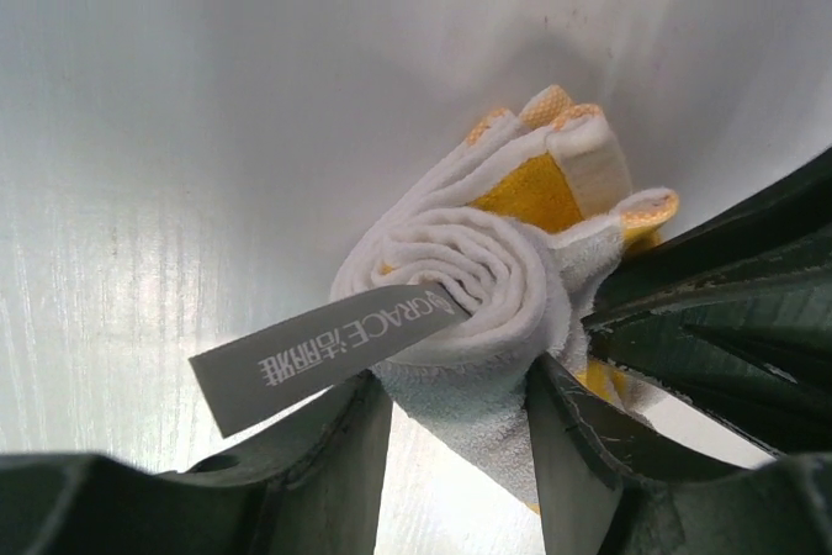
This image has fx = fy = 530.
Operator: how wide the grey label @ column 317, row 357 is, in cm? Digits only.
Robot: 1.4
Operator: distance from the grey label @ column 317, row 357 to the towel @ column 517, row 225, in cm? Digits only.
Robot: 6.1
